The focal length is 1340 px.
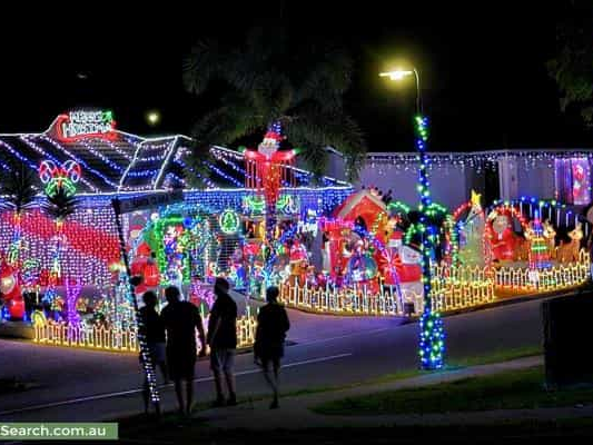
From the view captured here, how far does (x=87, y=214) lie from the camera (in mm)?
34590

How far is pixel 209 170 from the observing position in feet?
116

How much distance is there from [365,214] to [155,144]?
6753 millimetres

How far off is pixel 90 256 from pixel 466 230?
9.56 meters

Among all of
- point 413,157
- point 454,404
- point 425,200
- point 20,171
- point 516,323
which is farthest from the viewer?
point 413,157

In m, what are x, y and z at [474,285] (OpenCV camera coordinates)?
(4.17, 1.47, 31.49)

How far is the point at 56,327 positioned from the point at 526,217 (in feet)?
60.9

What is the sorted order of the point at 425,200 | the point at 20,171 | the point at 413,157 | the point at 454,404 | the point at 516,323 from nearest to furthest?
1. the point at 454,404
2. the point at 425,200
3. the point at 516,323
4. the point at 20,171
5. the point at 413,157

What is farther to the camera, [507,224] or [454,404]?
[507,224]

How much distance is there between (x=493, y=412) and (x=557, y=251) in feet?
70.4

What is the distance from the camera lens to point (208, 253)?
1286 inches

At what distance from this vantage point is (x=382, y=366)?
21441 millimetres

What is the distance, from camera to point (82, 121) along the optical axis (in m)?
38.7

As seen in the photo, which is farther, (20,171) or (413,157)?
(413,157)

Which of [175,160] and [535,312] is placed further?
[175,160]

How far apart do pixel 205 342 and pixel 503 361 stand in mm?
5756

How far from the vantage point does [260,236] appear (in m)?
34.9

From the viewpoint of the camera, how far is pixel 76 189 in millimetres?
33994

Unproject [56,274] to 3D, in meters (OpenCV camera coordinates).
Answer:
(-5.97, 1.28, 33.27)

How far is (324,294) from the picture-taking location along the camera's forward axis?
102 ft

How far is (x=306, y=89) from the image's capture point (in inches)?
1283

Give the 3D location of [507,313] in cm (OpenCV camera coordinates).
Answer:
(443, 190, 2820)

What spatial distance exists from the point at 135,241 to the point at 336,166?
12.6 m
